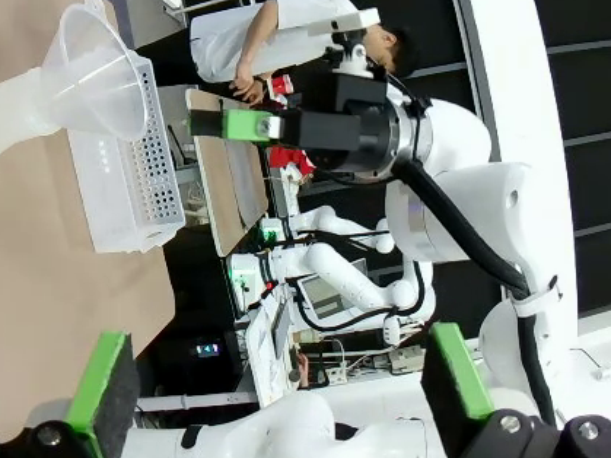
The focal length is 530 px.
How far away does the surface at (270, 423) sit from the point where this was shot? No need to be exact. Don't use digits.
Thirty-two inches.
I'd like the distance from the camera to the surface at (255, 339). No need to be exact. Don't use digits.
Seventy-six inches.
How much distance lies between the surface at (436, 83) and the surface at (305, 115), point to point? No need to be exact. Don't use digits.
One hundred seventy-seven inches.
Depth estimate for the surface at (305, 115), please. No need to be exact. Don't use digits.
Fifteen inches.
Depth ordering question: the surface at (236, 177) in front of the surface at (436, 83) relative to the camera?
Yes.
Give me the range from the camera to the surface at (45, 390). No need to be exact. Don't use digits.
Twenty inches.
